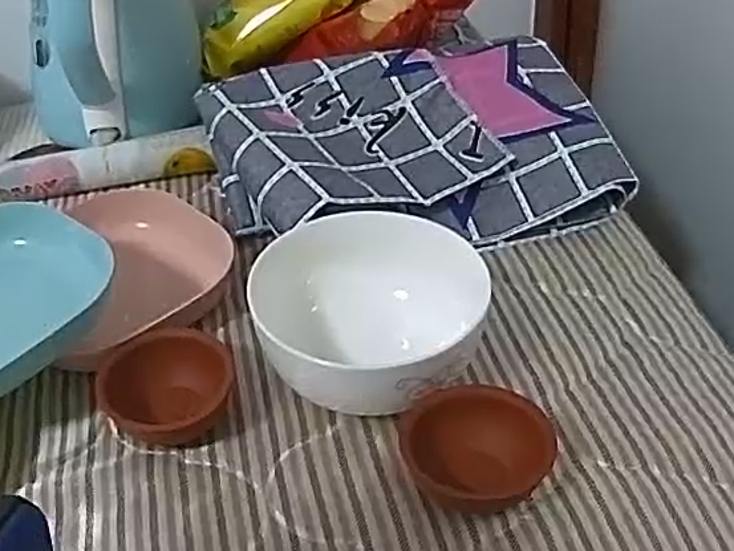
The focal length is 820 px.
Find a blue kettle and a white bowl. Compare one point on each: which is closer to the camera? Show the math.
Blue kettle: pixel (113, 27), depth ≈ 55.1 cm
White bowl: pixel (364, 303), depth ≈ 44.7 cm
Depths: 44.7 < 55.1
Answer: white bowl
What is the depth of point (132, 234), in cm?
52.7
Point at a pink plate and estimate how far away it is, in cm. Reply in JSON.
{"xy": [171, 248], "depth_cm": 51.3}
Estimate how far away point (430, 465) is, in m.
0.371
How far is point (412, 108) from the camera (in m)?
0.567
